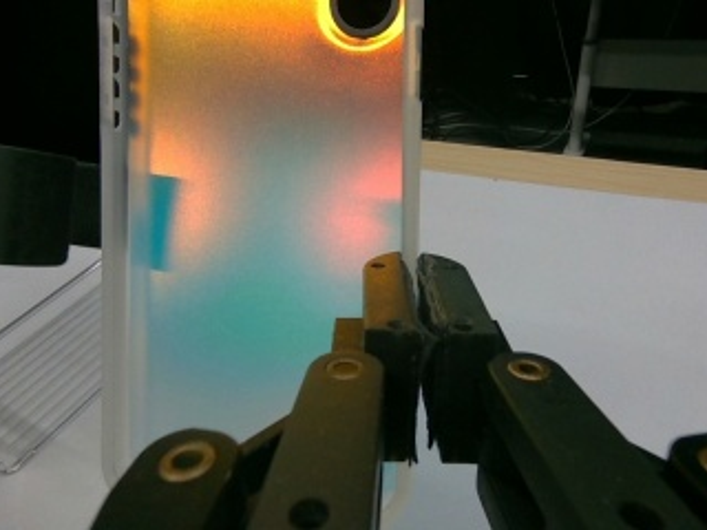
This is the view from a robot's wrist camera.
Query: Distance of pixel x=431, y=215 from the lens, in millimetres? No need to be exact.
Result: 391 mm.
Query: Tell me the distance from the viewpoint to pixel x=577, y=369. Give it in millimetres. No need to be exact.
Result: 256 mm.
Query: Give me the depth of pixel x=208, y=135. Give it in millimetres. No need to be exact.
Result: 99 mm.
Query: Looking at this photo, is pixel x=171, y=91 or pixel x=502, y=197 farther from where the picture was taken?
Result: Pixel x=502, y=197.
Query: Looking at this photo, is pixel x=655, y=407 farther from the camera than pixel x=301, y=179?
Result: Yes.
